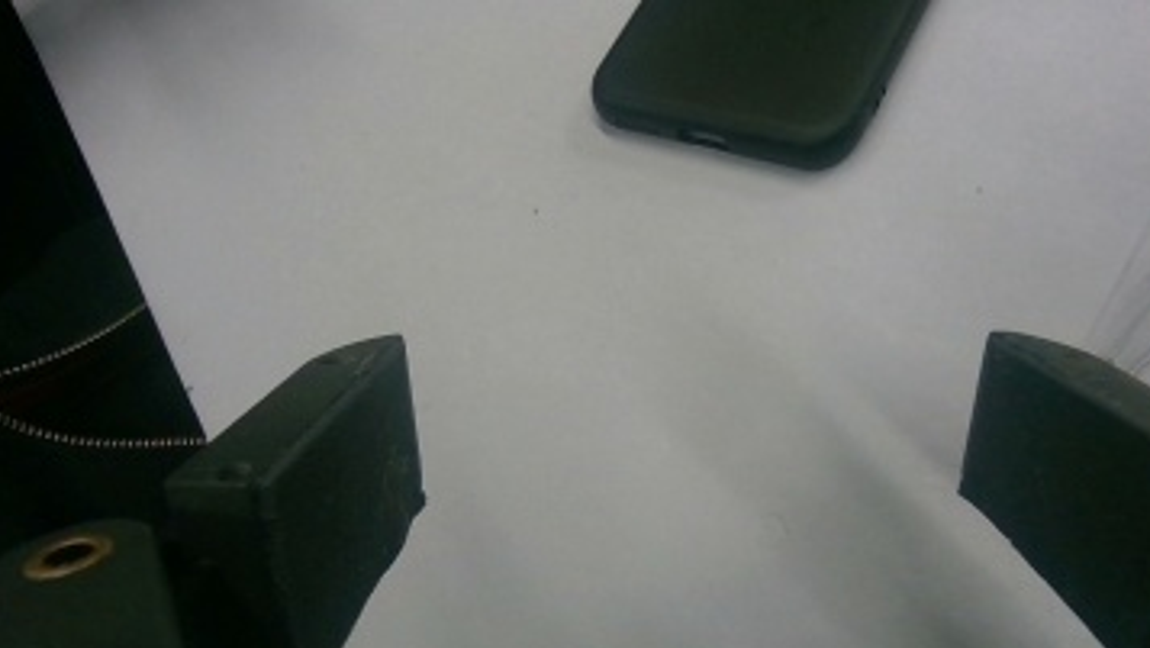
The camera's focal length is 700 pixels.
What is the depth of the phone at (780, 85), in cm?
18.6
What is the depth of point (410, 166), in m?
0.219
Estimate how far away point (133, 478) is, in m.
0.240
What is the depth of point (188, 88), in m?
0.279
